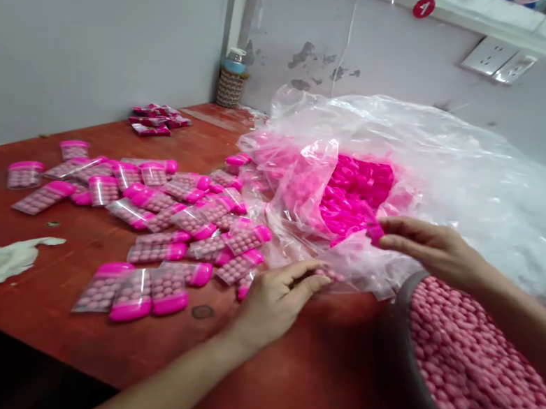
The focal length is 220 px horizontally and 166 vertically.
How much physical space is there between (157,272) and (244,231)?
0.135 meters

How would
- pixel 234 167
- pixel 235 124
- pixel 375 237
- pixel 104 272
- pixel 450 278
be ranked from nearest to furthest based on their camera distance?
1. pixel 450 278
2. pixel 375 237
3. pixel 104 272
4. pixel 234 167
5. pixel 235 124

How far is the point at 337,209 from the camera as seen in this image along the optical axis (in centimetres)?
47.2

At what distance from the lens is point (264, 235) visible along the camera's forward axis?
37.1 cm

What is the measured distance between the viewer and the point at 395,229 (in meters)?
0.244

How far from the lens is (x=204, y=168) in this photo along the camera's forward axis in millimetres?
528

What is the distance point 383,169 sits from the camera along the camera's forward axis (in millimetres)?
545

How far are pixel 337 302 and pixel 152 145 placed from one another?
601mm

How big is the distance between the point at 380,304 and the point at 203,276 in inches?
11.71

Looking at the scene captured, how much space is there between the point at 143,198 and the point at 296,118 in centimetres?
42.9

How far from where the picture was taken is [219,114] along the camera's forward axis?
2.523 feet

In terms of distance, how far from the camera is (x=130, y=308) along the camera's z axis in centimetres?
29.6

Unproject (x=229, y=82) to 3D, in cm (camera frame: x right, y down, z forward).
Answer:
(-15.0, -55.6, 70.8)

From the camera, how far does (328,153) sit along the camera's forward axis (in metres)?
0.412

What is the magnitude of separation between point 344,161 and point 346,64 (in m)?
0.446

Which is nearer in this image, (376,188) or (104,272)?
(104,272)

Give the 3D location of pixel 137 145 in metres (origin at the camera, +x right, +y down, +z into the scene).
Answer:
(-0.322, -0.190, 0.541)

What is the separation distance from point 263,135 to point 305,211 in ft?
0.938

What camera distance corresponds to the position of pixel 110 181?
40.8 cm

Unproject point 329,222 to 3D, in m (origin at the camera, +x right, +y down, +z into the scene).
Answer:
(0.111, 0.047, 0.422)

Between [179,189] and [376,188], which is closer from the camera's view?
[179,189]

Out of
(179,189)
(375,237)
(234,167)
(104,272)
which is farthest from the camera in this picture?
(234,167)
